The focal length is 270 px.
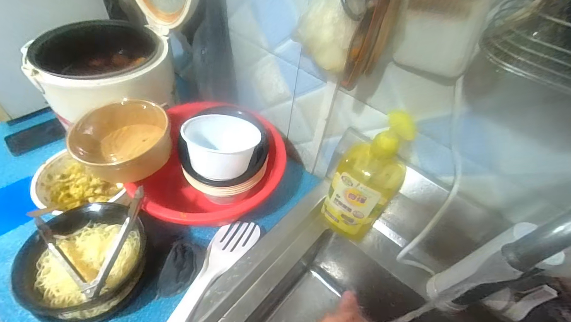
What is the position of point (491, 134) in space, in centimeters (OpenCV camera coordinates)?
(27.6, -3.6, 37.9)

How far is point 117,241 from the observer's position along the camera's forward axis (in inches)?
15.42

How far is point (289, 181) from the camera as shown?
68.3 cm

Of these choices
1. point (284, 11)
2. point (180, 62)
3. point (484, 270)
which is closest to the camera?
point (484, 270)

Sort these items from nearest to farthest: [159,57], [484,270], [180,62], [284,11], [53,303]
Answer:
[484,270] → [53,303] → [284,11] → [159,57] → [180,62]

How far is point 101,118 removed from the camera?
0.497 m

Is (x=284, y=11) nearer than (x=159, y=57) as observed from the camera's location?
Yes

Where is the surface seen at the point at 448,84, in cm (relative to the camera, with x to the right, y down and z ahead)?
(21.8, -10.2, 37.7)

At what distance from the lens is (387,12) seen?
13.26 inches

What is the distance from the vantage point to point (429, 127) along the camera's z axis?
1.423 feet

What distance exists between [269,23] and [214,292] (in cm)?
49.0

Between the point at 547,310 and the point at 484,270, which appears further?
the point at 547,310

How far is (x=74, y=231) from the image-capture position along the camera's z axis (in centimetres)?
44.3

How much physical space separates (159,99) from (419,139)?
0.510 m

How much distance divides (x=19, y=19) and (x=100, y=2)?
17.4 cm

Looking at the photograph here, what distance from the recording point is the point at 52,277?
39.4 cm

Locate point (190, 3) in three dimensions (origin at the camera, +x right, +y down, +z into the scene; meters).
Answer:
(-0.188, -0.308, 0.535)

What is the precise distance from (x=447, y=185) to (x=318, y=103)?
26.9 centimetres

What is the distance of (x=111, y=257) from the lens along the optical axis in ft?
1.246

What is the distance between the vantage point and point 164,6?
0.610 metres

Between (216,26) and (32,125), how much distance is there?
1.773 feet

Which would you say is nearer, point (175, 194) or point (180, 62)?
point (175, 194)

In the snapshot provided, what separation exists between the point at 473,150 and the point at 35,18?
3.054ft
